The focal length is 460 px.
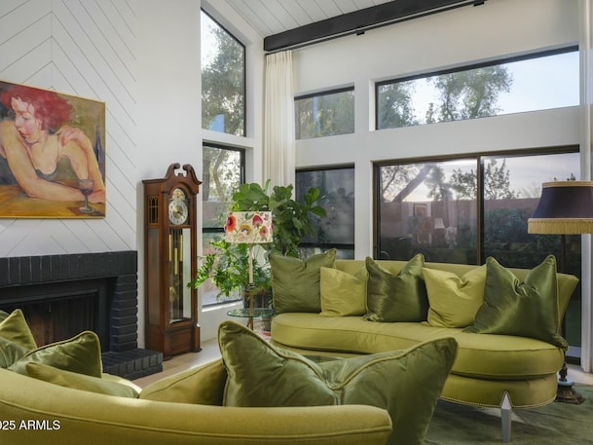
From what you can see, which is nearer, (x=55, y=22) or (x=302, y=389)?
(x=302, y=389)

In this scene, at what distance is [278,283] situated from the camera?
3850mm

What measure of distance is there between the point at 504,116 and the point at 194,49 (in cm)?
318

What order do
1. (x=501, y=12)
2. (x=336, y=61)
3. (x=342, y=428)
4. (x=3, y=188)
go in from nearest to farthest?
(x=342, y=428), (x=3, y=188), (x=501, y=12), (x=336, y=61)

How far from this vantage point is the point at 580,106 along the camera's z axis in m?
3.89

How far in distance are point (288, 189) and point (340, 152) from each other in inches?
30.6

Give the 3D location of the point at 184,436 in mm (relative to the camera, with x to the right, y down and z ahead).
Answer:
(-194, 372, 808)

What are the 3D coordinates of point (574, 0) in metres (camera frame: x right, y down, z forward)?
(2.39, -1.90, 3.98)

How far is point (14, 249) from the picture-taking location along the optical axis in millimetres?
3409

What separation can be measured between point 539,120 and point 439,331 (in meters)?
2.34

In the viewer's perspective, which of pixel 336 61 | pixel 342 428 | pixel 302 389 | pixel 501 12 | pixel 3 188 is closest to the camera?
pixel 342 428

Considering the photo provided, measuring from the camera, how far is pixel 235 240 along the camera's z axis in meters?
3.31

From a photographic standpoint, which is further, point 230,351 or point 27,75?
point 27,75

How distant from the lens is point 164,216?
4.21 meters

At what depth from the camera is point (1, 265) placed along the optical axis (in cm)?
325

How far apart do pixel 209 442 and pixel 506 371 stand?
231 centimetres

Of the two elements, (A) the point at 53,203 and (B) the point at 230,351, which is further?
(A) the point at 53,203

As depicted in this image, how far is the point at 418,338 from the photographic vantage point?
9.71 feet

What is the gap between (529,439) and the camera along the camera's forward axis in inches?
102

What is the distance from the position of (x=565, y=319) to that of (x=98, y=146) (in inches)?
171

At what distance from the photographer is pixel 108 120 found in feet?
13.3

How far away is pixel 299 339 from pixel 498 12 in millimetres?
3541

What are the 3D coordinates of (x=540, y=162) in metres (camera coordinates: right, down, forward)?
(2.24, -0.55, 4.25)
